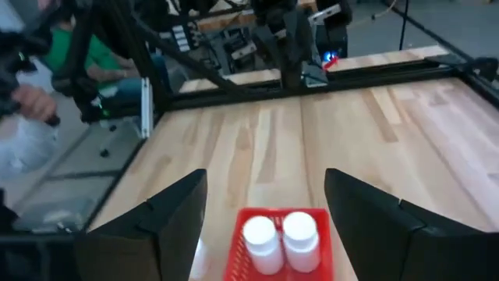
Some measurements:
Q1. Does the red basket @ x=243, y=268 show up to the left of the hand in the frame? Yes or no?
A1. yes

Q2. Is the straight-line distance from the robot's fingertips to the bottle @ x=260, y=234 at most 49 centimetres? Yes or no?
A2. yes

